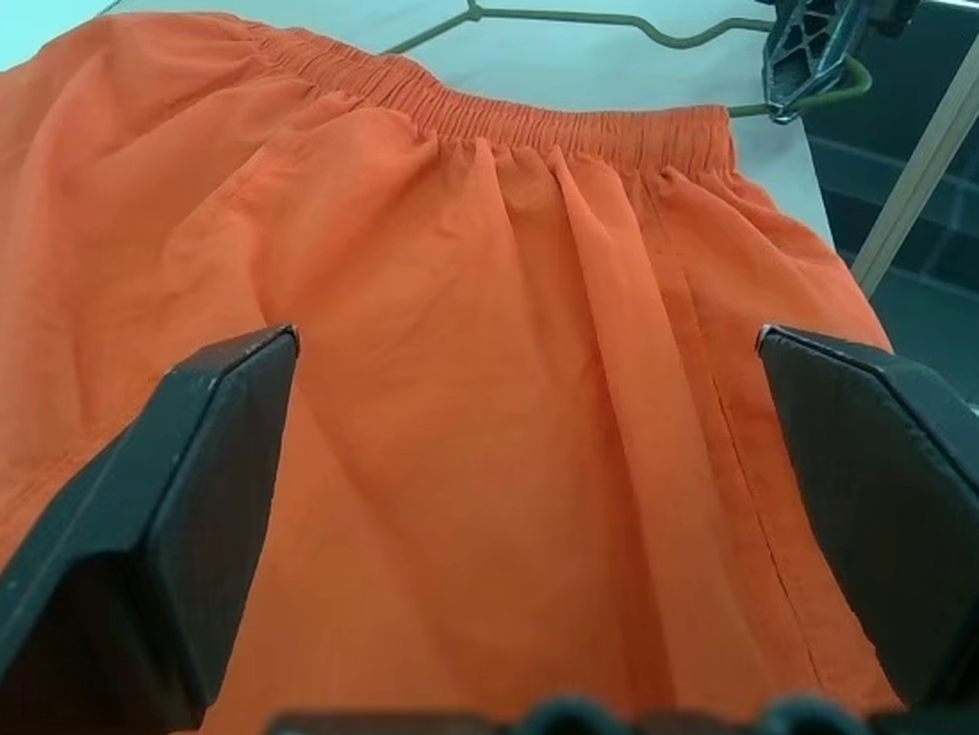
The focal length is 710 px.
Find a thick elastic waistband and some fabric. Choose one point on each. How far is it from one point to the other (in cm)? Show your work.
Thick elastic waistband: at (689, 138), depth ≈ 25.2 cm
Fabric: at (539, 498), depth ≈ 15.4 cm
Gap across the image ≈ 12.2 cm
Depth gap = 25.2 - 15.4 = 9.8 cm
Distance = √(gap across the image² + depth gap²) = √(12.2² + 9.8²) = 15.6 cm
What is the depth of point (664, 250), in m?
0.21
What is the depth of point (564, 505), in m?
0.15
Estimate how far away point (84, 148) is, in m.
0.26
